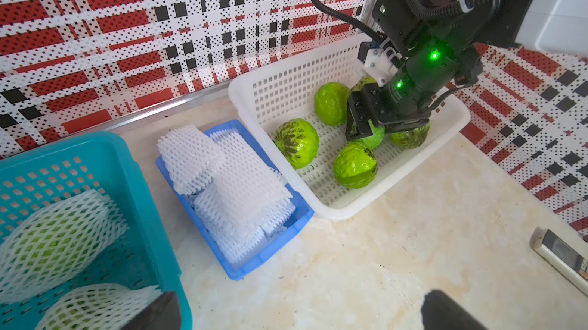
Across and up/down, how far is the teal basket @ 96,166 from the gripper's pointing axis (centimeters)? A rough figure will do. Left by 25 cm, down by 6 cm
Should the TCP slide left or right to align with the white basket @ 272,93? Left
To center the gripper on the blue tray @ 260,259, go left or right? Left
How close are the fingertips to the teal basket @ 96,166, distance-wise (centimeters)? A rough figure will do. Approx. 34 cm
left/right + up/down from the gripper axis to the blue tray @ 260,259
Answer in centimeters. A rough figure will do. Left by 5 cm, down by 14 cm
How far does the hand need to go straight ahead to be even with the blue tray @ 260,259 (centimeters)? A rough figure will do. Approx. 16 cm
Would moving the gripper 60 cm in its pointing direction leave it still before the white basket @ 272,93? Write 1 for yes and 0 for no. 0
